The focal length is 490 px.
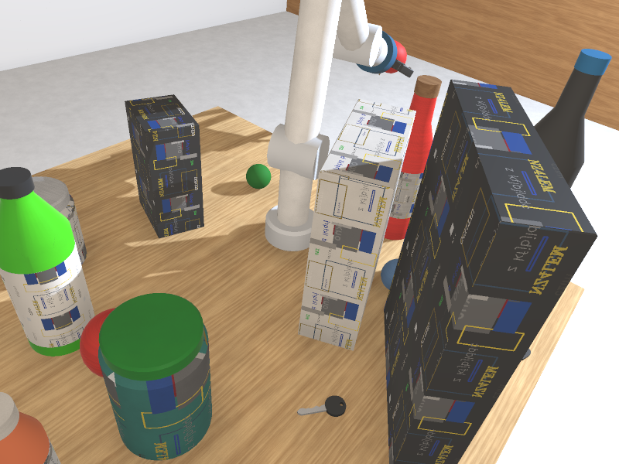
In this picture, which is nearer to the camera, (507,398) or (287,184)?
(507,398)

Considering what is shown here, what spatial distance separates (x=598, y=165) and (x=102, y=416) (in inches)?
107.91

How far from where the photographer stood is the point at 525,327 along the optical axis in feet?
1.017

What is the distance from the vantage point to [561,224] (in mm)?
264

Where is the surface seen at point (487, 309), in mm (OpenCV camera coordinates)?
(111, 48, 303)

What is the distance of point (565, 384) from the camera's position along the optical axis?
1446mm

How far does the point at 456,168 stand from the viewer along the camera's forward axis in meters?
0.361

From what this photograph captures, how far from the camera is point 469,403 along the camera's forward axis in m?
0.367

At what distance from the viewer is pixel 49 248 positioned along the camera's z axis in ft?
1.413

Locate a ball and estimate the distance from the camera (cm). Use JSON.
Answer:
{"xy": [258, 176], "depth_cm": 75.4}

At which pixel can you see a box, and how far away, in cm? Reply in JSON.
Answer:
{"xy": [166, 163], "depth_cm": 60.2}

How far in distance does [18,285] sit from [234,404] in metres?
0.230

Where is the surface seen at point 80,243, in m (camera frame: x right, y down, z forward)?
(-0.280, 0.014, 0.595)

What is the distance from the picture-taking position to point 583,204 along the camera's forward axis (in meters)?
2.235

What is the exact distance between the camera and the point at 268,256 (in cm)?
66.0

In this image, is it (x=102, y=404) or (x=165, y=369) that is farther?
(x=102, y=404)

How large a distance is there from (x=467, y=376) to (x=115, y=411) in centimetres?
28.2

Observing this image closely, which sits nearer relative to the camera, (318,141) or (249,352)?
(249,352)

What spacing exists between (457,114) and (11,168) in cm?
37.4

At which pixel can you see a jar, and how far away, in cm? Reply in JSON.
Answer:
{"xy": [157, 374], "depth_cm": 35.8}
